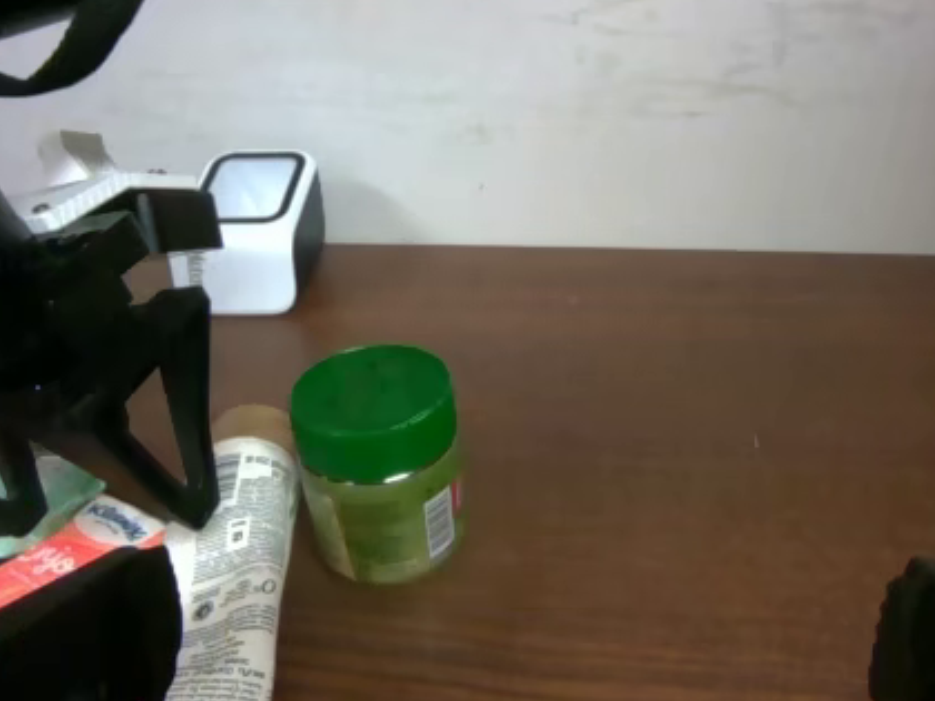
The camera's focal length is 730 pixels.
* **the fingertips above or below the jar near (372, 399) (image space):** Below
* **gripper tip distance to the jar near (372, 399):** 19.9 cm
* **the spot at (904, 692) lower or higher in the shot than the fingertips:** Lower
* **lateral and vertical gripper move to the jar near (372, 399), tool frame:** Left 5.8 cm / down 7.3 cm
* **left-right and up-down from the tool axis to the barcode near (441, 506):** Left 3.2 cm / down 12.1 cm
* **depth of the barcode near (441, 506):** 30.0 cm
